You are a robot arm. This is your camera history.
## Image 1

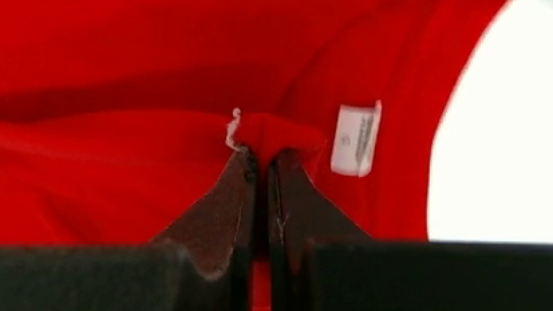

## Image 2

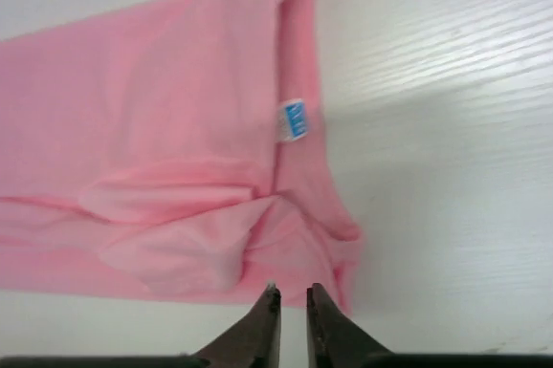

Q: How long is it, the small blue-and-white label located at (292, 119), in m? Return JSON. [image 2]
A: {"estimate_m": 0.026}
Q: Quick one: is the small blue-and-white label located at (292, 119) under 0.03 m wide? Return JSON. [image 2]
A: {"estimate": true}
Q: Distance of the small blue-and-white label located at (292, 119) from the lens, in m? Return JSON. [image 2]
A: {"estimate_m": 0.242}
